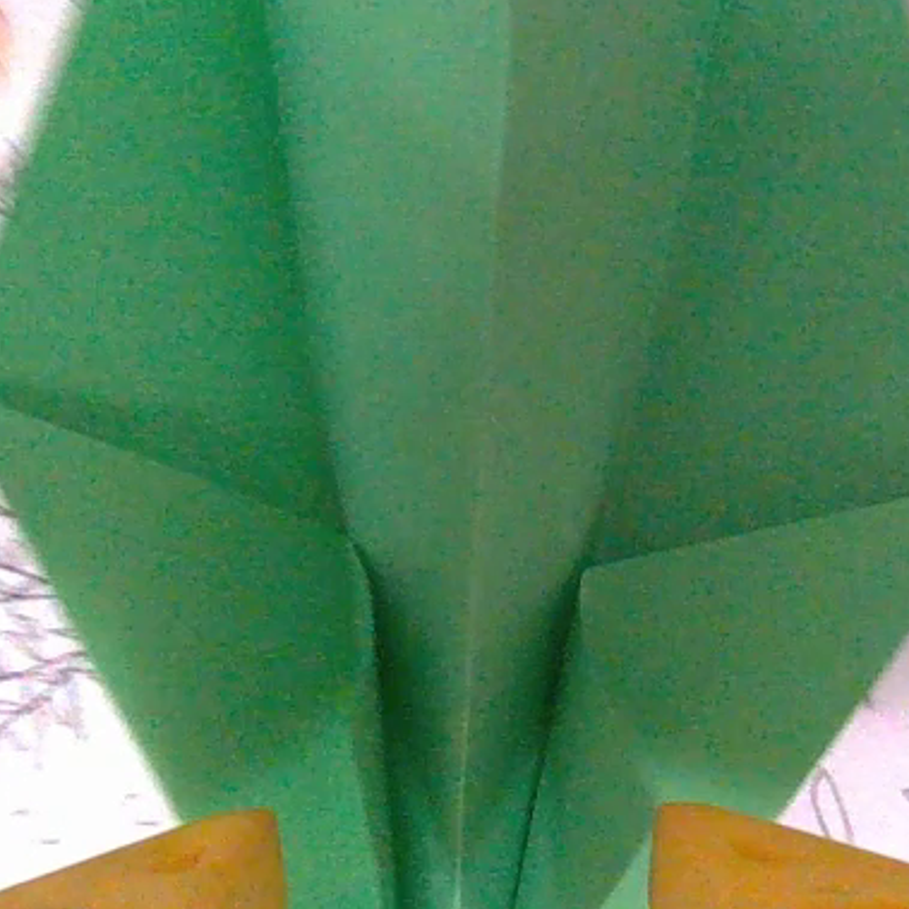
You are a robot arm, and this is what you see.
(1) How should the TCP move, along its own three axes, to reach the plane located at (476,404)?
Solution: 0.1 centimeters right, 3.7 centimeters up and 3.0 centimeters forward.
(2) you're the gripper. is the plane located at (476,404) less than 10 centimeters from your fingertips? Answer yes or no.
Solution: Yes.
